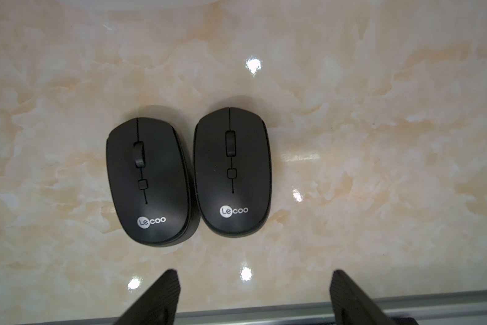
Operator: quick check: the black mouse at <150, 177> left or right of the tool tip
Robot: left
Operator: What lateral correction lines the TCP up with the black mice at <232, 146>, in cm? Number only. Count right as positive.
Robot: -1.7
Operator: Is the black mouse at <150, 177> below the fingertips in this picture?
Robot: no
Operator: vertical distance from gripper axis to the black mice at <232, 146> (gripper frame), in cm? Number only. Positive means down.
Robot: -3.5
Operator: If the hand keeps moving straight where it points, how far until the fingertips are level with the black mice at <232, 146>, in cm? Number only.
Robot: 7.2
